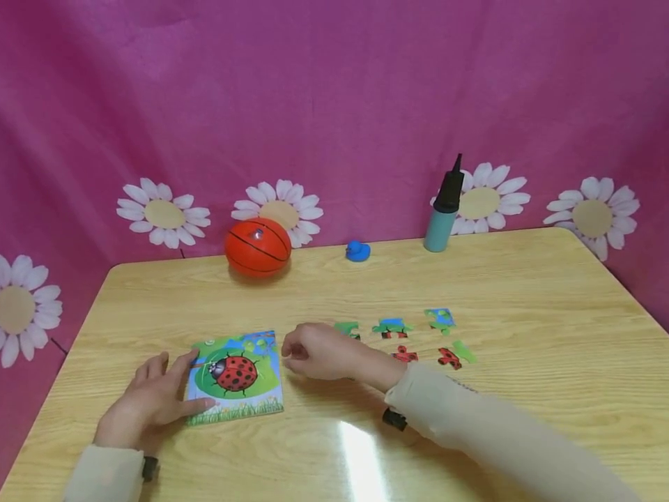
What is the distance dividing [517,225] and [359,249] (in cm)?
33.5

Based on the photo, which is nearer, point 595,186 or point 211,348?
point 211,348

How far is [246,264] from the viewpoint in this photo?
658mm

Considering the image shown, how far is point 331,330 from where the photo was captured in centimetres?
47.8

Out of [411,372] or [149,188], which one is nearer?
[411,372]

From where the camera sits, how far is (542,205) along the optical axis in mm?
750

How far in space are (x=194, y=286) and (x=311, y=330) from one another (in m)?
0.329

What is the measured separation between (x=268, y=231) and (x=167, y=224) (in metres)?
0.224

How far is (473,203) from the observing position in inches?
28.93

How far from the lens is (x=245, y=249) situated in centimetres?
63.9

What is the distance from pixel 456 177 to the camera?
628 millimetres

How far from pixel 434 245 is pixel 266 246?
1.131 ft

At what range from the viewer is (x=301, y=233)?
0.737m

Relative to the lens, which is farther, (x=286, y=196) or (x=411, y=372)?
(x=286, y=196)

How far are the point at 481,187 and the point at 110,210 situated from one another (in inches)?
28.35

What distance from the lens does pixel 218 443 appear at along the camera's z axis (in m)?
0.476

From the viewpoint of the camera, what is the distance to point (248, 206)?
0.681 meters

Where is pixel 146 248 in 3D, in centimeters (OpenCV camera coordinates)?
(-40.4, -0.6, 70.7)

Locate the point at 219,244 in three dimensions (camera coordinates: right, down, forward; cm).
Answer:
(-25.3, -1.5, 73.8)

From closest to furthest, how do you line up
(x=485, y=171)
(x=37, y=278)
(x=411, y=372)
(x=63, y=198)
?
(x=411, y=372) → (x=37, y=278) → (x=63, y=198) → (x=485, y=171)

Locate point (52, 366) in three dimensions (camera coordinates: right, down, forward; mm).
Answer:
(-478, 218, 538)

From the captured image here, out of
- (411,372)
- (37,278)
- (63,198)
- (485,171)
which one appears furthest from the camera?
(485,171)

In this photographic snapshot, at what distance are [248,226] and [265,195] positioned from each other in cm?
8.8
